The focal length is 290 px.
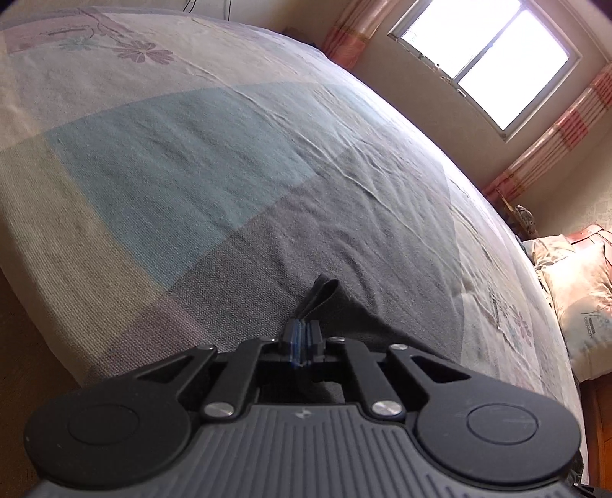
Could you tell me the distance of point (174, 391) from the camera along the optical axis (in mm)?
63

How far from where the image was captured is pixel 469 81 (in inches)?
72.18

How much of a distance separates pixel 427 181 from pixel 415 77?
6.731 ft

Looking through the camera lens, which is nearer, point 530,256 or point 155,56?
point 155,56

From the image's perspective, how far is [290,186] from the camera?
252mm

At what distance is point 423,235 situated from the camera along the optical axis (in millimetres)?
359

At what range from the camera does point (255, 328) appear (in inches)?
6.14

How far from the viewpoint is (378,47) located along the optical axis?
6.189 ft

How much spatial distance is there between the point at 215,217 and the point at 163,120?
11.9 cm

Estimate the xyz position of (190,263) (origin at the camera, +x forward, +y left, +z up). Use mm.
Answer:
(154, 65, -2)

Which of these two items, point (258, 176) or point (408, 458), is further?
point (258, 176)

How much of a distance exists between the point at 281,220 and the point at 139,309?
127 millimetres

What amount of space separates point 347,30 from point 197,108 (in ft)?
7.64

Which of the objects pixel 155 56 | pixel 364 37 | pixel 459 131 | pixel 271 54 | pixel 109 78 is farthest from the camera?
pixel 459 131

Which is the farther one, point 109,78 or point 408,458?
point 109,78

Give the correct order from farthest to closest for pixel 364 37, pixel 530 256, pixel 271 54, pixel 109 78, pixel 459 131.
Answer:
pixel 459 131, pixel 364 37, pixel 530 256, pixel 271 54, pixel 109 78

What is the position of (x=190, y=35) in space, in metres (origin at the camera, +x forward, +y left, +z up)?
(0.398, 0.223, 0.441)

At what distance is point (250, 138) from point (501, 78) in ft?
8.94

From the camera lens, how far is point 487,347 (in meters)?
0.29

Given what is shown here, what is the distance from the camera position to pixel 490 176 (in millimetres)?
2104

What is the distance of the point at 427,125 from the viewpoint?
211.4 cm

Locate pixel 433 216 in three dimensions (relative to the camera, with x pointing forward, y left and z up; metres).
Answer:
(0.442, -0.217, 0.073)

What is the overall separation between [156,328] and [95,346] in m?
0.03
